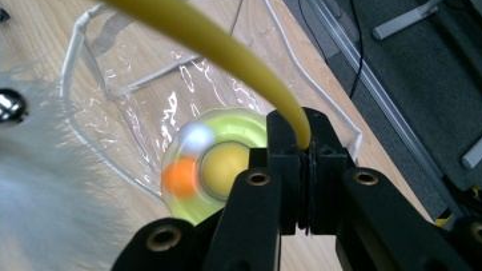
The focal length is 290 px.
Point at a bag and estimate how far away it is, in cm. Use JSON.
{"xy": [155, 76], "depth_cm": 44.2}
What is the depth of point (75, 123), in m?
0.397
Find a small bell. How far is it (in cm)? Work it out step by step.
Position in the image: (4, 104)
Edge pixels: (8, 88), (8, 122)
Apparent size = 122 − 88 = 34 px
Real size ≈ 4.6 cm
Depth = focal length × real size ÷ apparent size = 290 × 4.6 ÷ 34 = 39.2 cm
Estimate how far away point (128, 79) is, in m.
0.434
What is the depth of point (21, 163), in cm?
36.0
